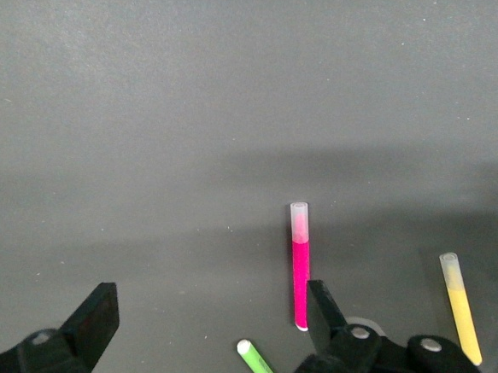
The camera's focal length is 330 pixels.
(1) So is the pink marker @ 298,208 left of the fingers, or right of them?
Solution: Right.
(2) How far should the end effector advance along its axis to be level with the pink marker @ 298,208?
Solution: The pink marker @ 298,208: 141 mm.
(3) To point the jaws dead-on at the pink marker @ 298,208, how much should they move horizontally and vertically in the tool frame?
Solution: The gripper should go 69 mm right and 23 mm up.
